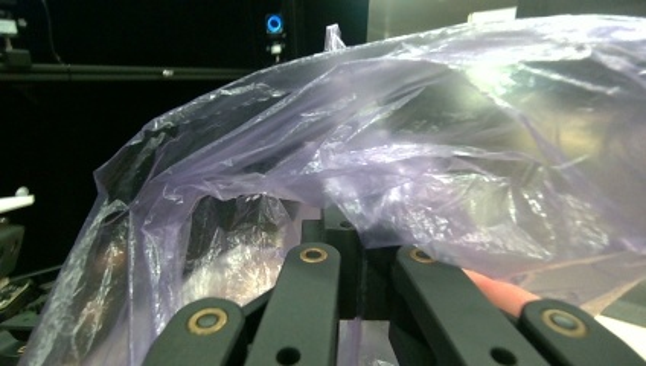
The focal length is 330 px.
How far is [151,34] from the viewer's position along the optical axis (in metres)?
1.069

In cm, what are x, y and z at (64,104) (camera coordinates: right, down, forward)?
(-73.3, -22.2, 93.4)

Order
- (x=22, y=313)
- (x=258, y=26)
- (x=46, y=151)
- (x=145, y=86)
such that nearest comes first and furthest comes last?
(x=22, y=313) < (x=46, y=151) < (x=145, y=86) < (x=258, y=26)

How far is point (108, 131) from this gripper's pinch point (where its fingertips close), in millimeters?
1160

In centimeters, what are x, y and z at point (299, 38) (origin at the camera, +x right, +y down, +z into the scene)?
(-10.7, -66.8, 153.7)

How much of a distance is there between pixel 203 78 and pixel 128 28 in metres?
0.261

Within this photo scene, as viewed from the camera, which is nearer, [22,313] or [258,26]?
[22,313]

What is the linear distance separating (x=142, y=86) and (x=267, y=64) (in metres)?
0.561

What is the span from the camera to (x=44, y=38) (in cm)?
85.2

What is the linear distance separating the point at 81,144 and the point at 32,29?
31.3 centimetres

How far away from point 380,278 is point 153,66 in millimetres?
1225

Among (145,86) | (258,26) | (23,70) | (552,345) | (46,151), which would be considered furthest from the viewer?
(258,26)

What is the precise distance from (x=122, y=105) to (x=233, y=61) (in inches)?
18.49

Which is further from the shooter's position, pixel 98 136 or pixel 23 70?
pixel 98 136

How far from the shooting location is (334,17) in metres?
1.471

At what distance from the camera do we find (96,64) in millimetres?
954

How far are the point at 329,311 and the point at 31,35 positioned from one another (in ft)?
3.723

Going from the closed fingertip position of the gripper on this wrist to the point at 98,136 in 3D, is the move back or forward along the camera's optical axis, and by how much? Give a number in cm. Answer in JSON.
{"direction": "forward", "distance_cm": 90.6}

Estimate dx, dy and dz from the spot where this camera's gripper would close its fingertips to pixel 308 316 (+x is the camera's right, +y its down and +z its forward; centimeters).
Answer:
(-1.1, 1.6, -5.7)

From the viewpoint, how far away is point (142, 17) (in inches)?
40.87

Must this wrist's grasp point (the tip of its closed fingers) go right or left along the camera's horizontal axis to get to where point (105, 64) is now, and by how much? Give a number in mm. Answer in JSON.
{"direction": "left", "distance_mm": 650}

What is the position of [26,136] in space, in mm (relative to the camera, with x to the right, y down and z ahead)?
(-805, -126, 895)

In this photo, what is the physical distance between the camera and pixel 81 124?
3.208 feet

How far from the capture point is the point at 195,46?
47.31 inches

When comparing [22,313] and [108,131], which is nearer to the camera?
[22,313]

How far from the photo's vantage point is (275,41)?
148.2 cm

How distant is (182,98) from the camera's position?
1194 millimetres
